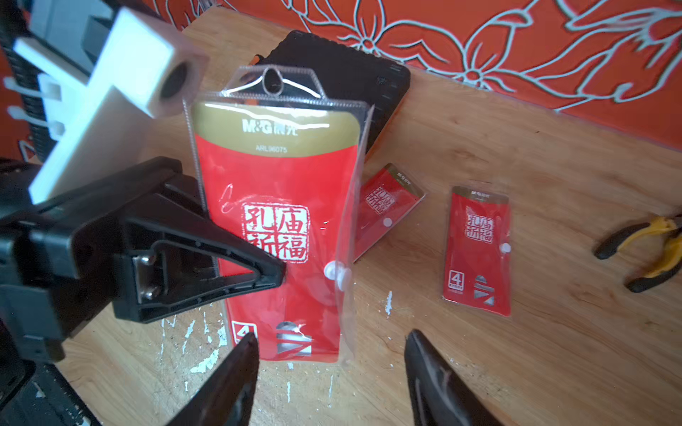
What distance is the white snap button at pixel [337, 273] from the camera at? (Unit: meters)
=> 0.144m from the camera.
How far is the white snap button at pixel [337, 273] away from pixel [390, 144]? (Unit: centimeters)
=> approx 33.0cm
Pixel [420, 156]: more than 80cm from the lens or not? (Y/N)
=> N
